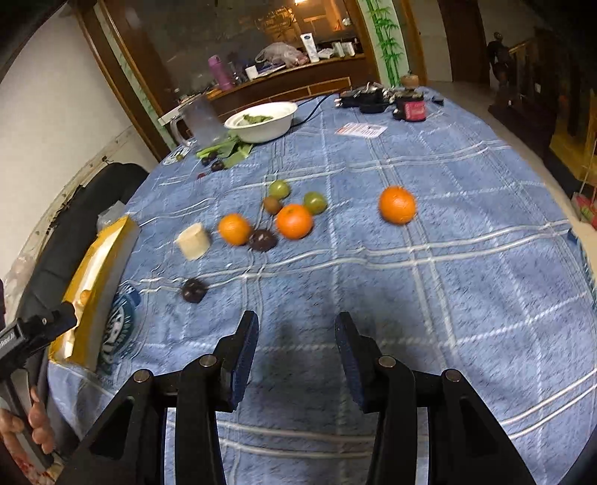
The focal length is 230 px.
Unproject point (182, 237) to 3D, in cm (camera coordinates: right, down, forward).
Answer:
(-13.8, -2.5, 25.7)

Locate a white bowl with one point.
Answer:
[261, 118]

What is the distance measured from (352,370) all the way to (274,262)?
0.150m

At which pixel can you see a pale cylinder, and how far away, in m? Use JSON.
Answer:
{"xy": [193, 236], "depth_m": 0.251}

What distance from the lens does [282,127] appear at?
0.391 m

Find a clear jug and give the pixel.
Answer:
(200, 119)

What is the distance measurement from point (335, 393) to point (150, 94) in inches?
63.71

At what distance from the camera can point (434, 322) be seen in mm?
136

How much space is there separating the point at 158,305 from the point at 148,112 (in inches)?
65.03

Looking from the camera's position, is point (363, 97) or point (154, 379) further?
point (363, 97)

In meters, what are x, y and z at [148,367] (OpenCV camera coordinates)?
(-0.152, 0.115, 0.182)

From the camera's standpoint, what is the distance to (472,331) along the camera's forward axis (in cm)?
11.9

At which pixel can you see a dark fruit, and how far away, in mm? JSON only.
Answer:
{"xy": [194, 290], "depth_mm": 213}

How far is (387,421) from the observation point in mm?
47

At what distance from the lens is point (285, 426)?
12.3 centimetres

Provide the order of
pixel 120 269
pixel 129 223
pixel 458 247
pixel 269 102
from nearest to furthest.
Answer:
pixel 458 247, pixel 120 269, pixel 129 223, pixel 269 102

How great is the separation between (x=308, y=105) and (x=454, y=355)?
0.614 metres

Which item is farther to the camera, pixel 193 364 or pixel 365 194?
pixel 365 194

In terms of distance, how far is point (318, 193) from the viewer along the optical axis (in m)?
0.236

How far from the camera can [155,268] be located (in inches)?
11.05

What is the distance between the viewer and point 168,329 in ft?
0.675

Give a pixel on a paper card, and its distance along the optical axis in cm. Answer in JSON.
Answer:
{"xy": [360, 130], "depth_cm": 34.6}

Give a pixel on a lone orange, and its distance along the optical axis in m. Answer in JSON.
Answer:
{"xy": [397, 204], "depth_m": 0.182}
